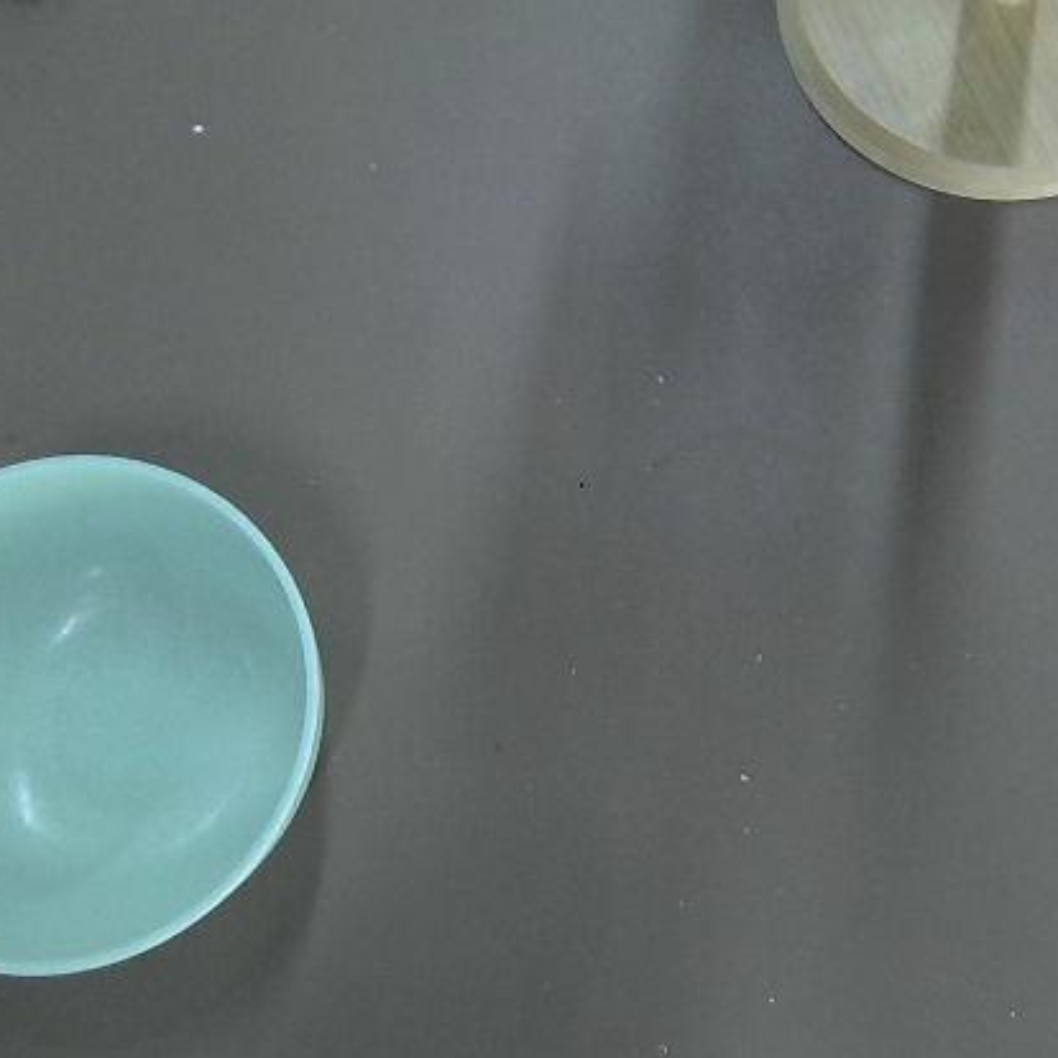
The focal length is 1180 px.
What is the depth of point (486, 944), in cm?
34.9
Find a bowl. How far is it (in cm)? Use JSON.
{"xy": [83, 683], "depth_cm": 35.7}
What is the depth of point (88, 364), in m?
0.387
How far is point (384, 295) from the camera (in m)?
0.392
